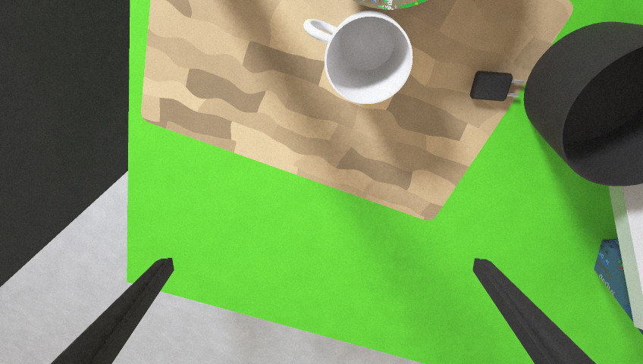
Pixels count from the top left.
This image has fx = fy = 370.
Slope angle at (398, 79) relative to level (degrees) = 87 degrees
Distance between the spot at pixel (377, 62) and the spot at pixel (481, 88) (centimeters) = 14.5 centimeters
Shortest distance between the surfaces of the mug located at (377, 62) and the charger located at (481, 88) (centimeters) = 11.3 centimeters
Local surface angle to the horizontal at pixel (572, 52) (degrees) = 88 degrees
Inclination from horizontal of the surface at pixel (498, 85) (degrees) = 0 degrees
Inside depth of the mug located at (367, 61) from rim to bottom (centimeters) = 10.5 centimeters
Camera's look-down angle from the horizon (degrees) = 58 degrees
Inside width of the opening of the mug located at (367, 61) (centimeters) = 9.1 centimeters
